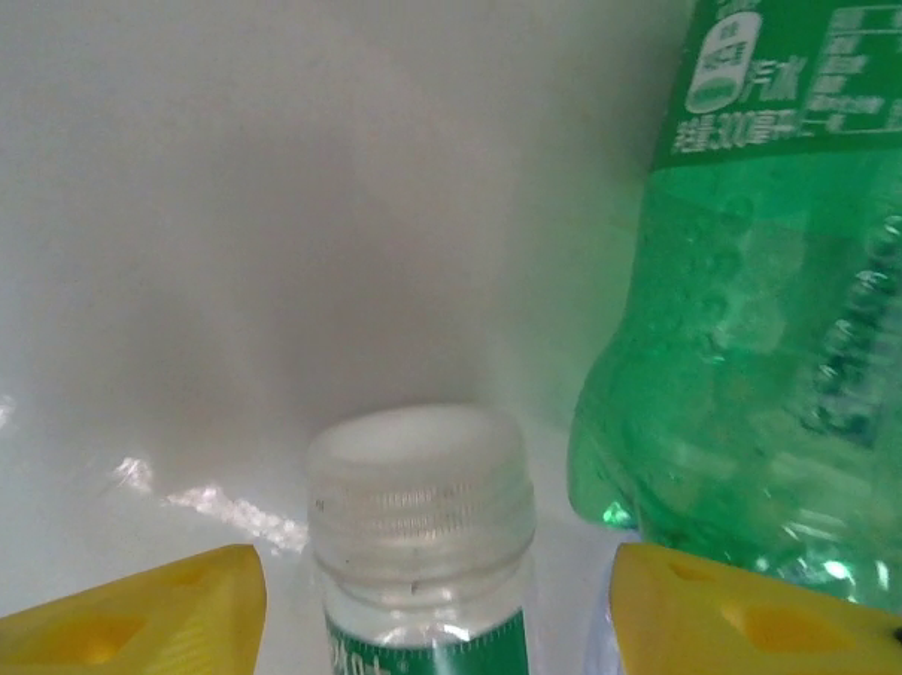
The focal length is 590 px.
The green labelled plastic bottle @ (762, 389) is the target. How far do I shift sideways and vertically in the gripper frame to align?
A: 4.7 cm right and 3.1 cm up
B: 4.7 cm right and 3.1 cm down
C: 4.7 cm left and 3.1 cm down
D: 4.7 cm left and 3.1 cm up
A

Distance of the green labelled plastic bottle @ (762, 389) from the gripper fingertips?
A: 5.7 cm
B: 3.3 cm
A

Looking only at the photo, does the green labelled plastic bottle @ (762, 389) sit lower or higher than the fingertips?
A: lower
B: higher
B

